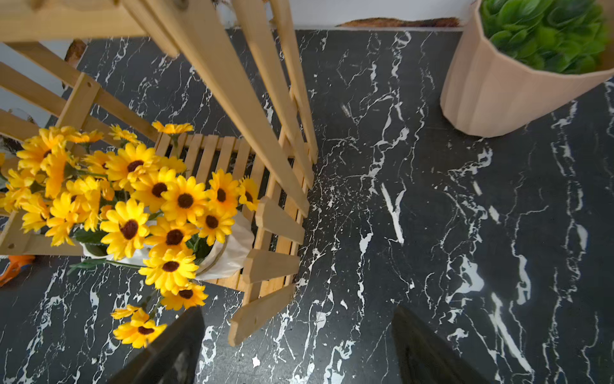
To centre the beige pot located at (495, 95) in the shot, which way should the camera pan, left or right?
right
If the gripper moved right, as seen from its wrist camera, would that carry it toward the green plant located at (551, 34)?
yes
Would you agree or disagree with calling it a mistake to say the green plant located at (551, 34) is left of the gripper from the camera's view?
agree
